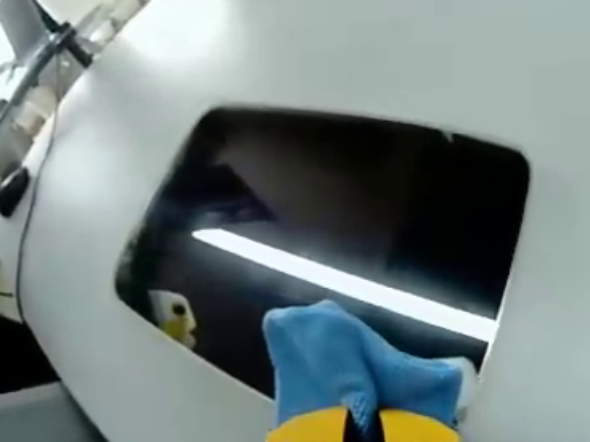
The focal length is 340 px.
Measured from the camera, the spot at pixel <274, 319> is 5 in away.
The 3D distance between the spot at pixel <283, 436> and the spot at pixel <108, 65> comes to 25 in.
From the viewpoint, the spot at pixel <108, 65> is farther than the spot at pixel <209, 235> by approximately 12 in.
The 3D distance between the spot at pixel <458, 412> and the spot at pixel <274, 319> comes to 3 in.
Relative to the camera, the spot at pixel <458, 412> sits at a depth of 4 in.
